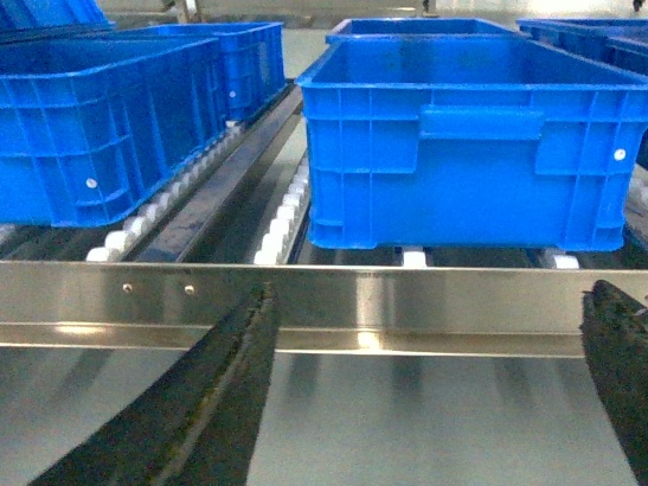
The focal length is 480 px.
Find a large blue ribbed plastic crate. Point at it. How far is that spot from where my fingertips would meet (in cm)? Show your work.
Where the fingertips would meet: pixel (411, 319), depth: about 10.1 cm
Large blue ribbed plastic crate: pixel (474, 141), depth: about 41.8 cm
Ahead = object depth - fingertip depth = 41.8 - 10.1 = 31.7 cm
Right of the fingertips: about 8.4 cm
Down from the fingertips: about -8.5 cm
Straight-line distance = sqrt(ahead^2 + right^2 + down^2) = sqrt(31.7^2 + 8.4^2 + (-8.5)^2) = 33.9 cm
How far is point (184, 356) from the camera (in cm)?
7.9
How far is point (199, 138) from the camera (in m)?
0.760
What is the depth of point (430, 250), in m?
0.476
